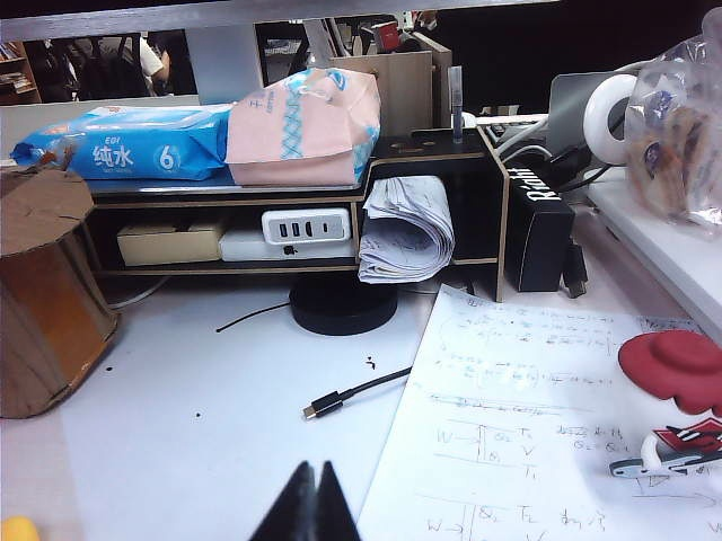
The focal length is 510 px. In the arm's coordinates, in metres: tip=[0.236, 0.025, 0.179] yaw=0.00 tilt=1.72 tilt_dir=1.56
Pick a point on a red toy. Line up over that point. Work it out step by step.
Red toy: pixel (677, 365)
Going straight down, the gripper lands: below the image
Error right in the image ≈ 0.161 m
Error up in the image ≈ 0.158 m
Image right, in the arm's axes = (cos(yaw), sin(yaw)) = (cos(0.00), sin(0.00)) = (1.000, 0.000)
Image up, in the arm's axes = (-sin(yaw), cos(yaw)) = (0.000, 1.000)
Move = error right × image right + error up × image up = 0.161 × (1.000, 0.000) + 0.158 × (0.000, 1.000) = (0.161, 0.158) m
Goal = tip + move = (0.236, 0.025) + (0.161, 0.158) = (0.397, 0.183) m
Length of the move = √(0.161² + 0.158²) = 0.226 m
Lined up to begin with (within 0.02 m)? 0.226 ≥ 0.02, so no
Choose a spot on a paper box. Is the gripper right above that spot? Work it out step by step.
Paper box: pixel (45, 306)
Going straight down, the gripper lands: below the image
Error right in the image ≈ -0.230 m
Error up in the image ≈ 0.245 m
Image right, in the arm's axes = (cos(yaw), sin(yaw)) = (cos(0.00), sin(0.00)) = (1.000, 0.000)
Image up, in the arm's axes = (-sin(yaw), cos(yaw)) = (0.000, 1.000)
Move = error right × image right + error up × image up = -0.230 × (1.000, 0.000) + 0.245 × (0.000, 1.000) = (-0.230, 0.245) m
Goal = tip + move = (0.236, 0.025) + (-0.230, 0.245) = (0.006, 0.270) m
Length of the move = √((-0.230)² + 0.245²) = 0.336 m
Lined up (within 0.02 m)? 0.336 ≥ 0.02, so no
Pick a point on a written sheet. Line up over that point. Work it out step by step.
Written sheet: pixel (530, 428)
Going straight down, the gripper lands: below the image
Error right in the image ≈ 0.098 m
Error up in the image ≈ 0.191 m
Image right, in the arm's axes = (cos(yaw), sin(yaw)) = (cos(0.00), sin(0.00)) = (1.000, 0.000)
Image up, in the arm's axes = (-sin(yaw), cos(yaw)) = (0.000, 1.000)
Move = error right × image right + error up × image up = 0.098 × (1.000, 0.000) + 0.191 × (0.000, 1.000) = (0.098, 0.191) m
Goal = tip + move = (0.236, 0.025) + (0.098, 0.191) = (0.334, 0.216) m
Length of the move = √(0.098² + 0.191²) = 0.215 m
Lined up to begin with (within 0.02 m)? 0.215 ≥ 0.02, so no
